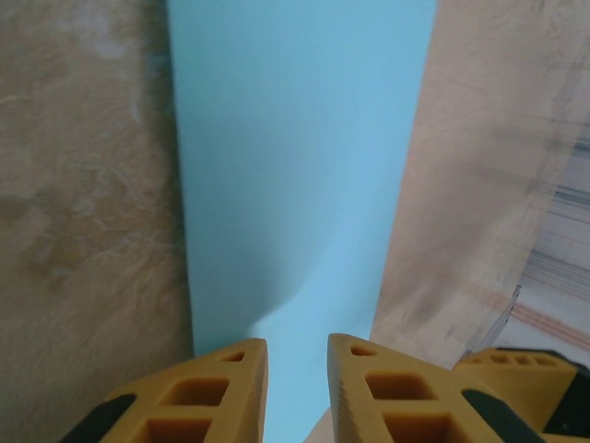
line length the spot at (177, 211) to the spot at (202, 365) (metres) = 0.032
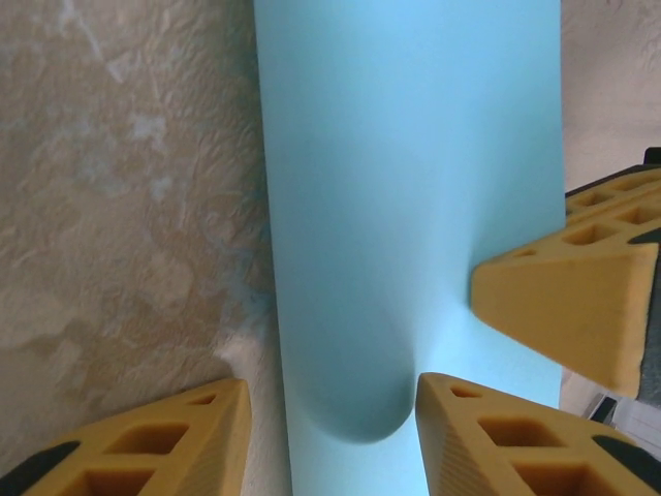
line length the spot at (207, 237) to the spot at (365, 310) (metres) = 0.036
